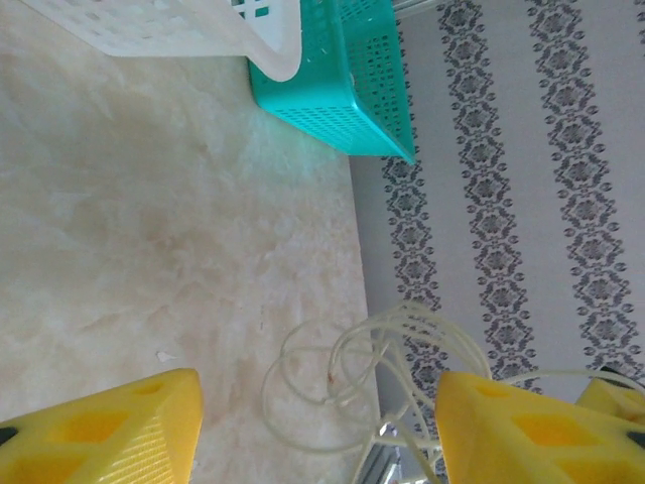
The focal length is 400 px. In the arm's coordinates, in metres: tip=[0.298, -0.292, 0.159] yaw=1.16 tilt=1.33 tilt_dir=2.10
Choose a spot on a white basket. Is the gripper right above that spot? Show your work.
White basket: pixel (148, 37)
Going straight down, the gripper lands: left of the picture
Gap right in the picture ≈ -0.004 m
Gap up in the picture ≈ 0.163 m
Picture right, in the arm's axes = (cos(yaw), sin(yaw)) = (cos(1.16), sin(1.16)) = (0.399, 0.917)
Picture up, in the arm's axes = (-sin(yaw), cos(yaw)) = (-0.917, 0.399)
Move = gap right * picture right + gap up * picture up = -0.004 * (0.399, 0.917) + 0.163 * (-0.917, 0.399) = (-0.151, 0.061) m
New position = tip + move = (0.298, -0.292) + (-0.151, 0.061) = (0.147, -0.231) m
Length of the move = sqrt((-0.151)^2 + 0.061^2) = 0.163 m
Lined up (within 0.02 m)? 0.163 >= 0.02, so no
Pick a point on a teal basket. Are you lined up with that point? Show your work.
Teal basket: pixel (346, 98)
Going straight down, the gripper lands: left of the picture
Gap right in the picture ≈ 0.138 m
Gap up in the picture ≈ 0.237 m
Picture right, in the arm's axes = (cos(yaw), sin(yaw)) = (cos(1.16), sin(1.16)) = (0.399, 0.917)
Picture up, in the arm's axes = (-sin(yaw), cos(yaw)) = (-0.917, 0.399)
Move = gap right * picture right + gap up * picture up = 0.138 * (0.399, 0.917) + 0.237 * (-0.917, 0.399) = (-0.162, 0.221) m
New position = tip + move = (0.298, -0.292) + (-0.162, 0.221) = (0.136, -0.071) m
Length of the move = sqrt((-0.162)^2 + 0.221^2) = 0.274 m
Lined up (within 0.02 m)? 0.274 >= 0.02, so no
